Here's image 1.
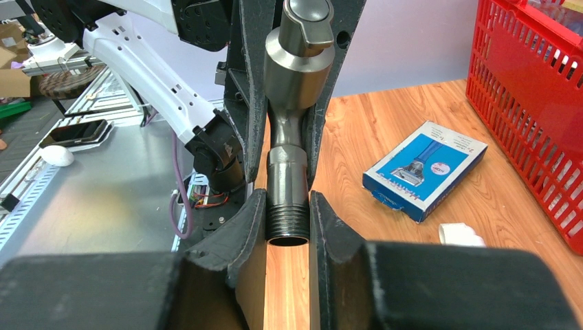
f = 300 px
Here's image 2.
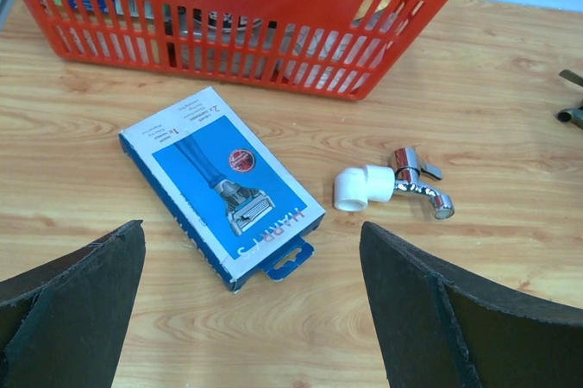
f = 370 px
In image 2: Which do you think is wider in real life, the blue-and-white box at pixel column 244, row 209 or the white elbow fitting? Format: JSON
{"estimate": "blue-and-white box"}
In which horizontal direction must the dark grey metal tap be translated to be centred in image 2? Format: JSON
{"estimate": "left"}
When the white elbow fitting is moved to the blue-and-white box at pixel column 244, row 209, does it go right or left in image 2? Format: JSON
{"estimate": "left"}
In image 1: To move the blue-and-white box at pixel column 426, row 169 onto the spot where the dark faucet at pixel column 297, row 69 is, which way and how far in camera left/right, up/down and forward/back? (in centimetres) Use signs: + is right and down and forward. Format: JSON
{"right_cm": -22.2, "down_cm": -4.7, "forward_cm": -36.8}
